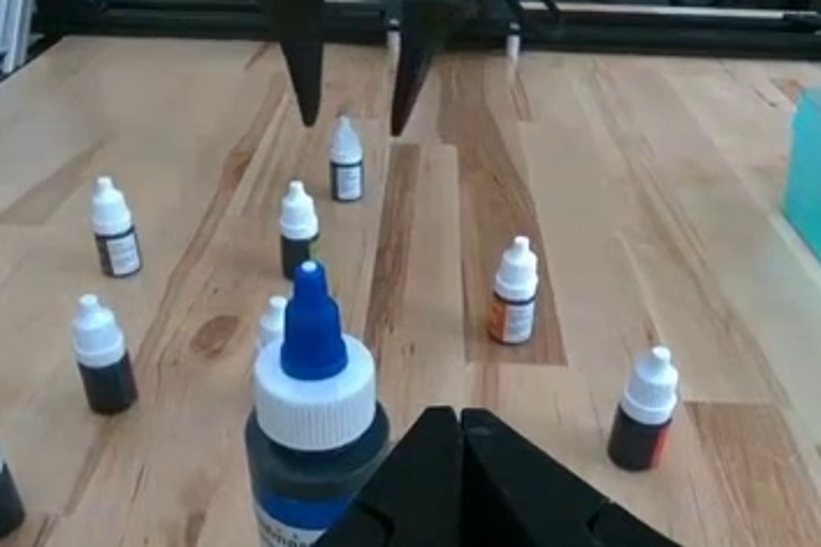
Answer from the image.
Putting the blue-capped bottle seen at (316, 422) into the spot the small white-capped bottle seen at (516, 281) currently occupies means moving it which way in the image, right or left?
Right
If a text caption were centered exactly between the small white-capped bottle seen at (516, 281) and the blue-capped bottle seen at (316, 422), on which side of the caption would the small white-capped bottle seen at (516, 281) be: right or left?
Right
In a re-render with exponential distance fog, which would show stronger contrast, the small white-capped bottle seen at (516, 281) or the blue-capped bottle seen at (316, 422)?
The blue-capped bottle
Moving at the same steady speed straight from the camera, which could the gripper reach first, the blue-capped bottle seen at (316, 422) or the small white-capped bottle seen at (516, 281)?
The blue-capped bottle
